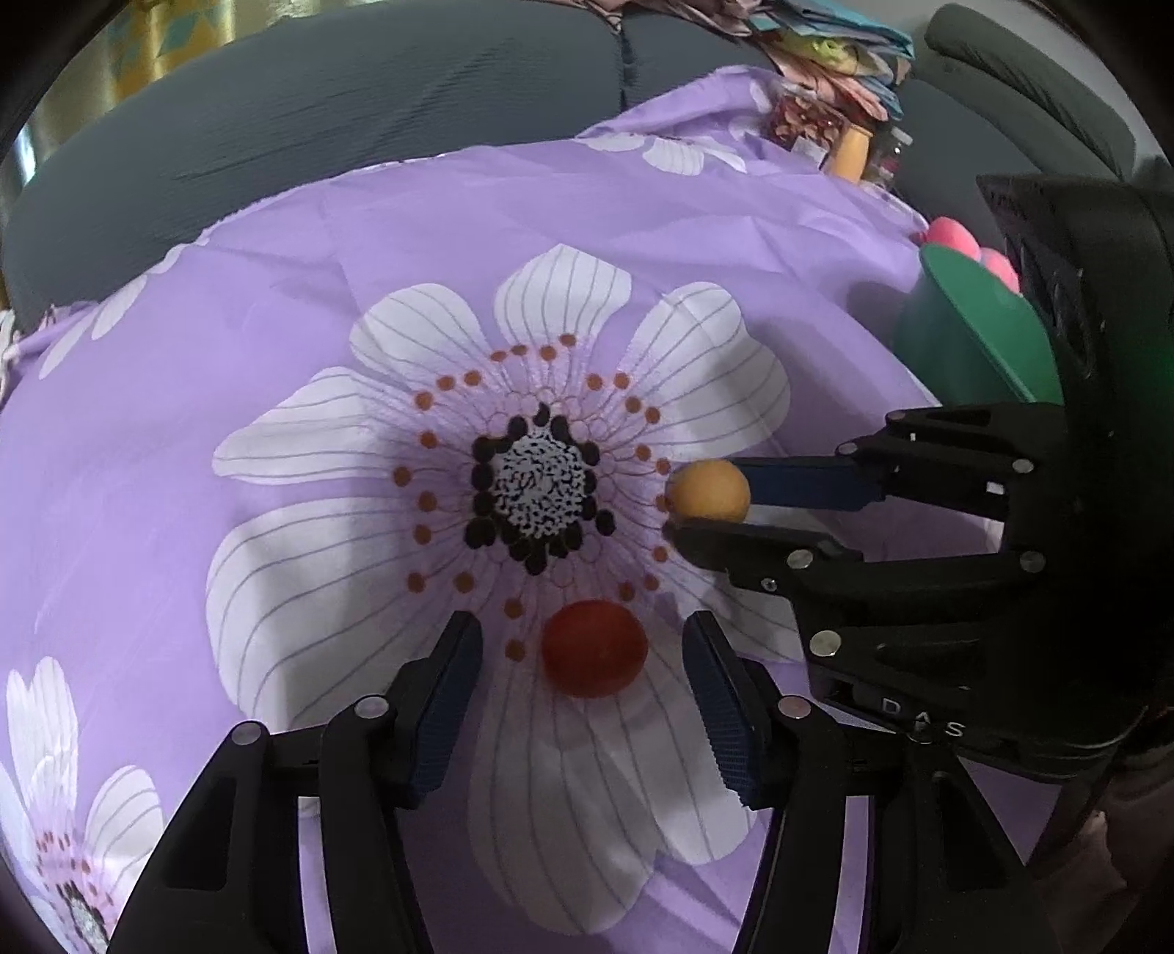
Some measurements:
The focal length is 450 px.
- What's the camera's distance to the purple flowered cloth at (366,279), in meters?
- 0.20 m
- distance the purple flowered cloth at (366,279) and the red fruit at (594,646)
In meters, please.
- 0.21 m
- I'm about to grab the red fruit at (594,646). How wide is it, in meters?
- 0.03 m
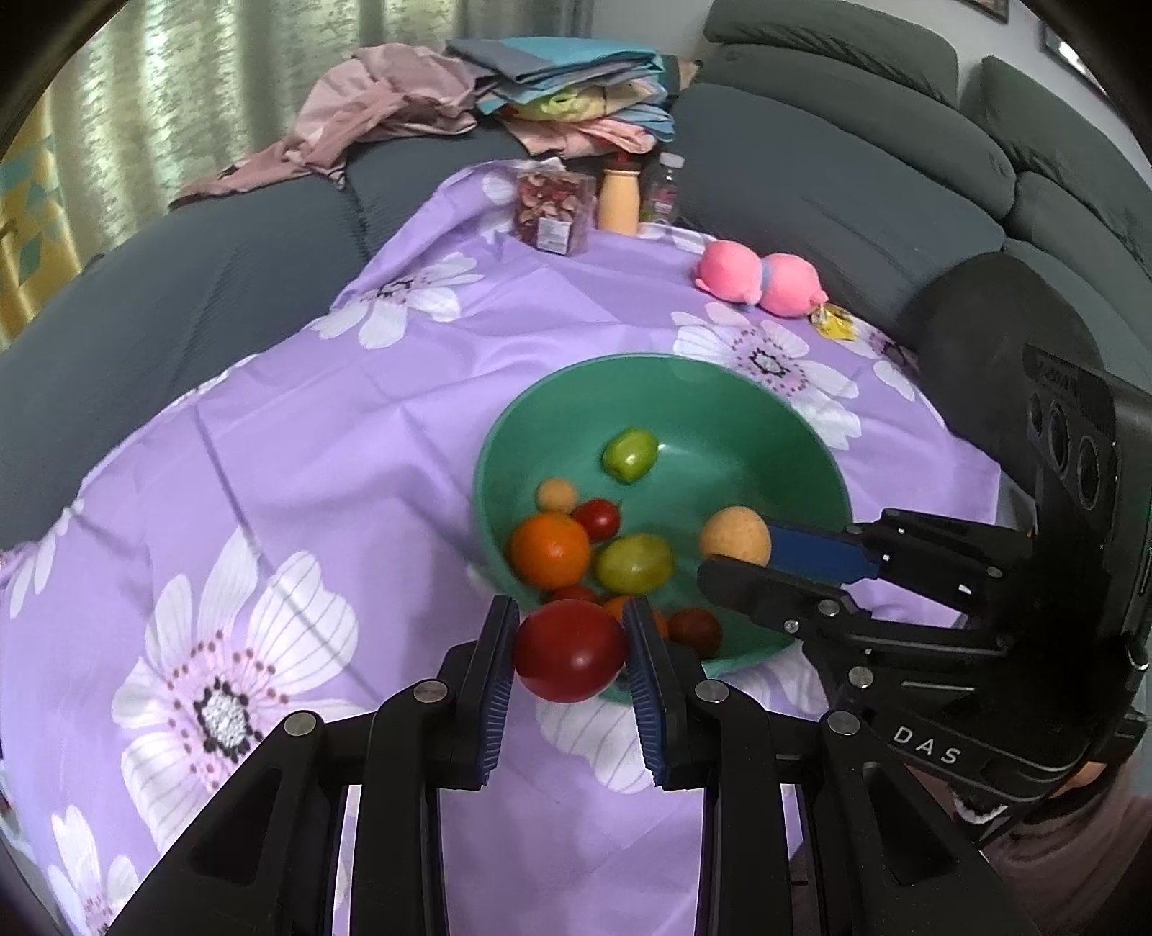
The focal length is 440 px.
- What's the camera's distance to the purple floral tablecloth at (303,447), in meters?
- 0.32 m
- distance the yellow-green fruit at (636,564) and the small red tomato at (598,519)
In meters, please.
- 0.04 m
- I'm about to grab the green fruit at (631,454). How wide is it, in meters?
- 0.03 m
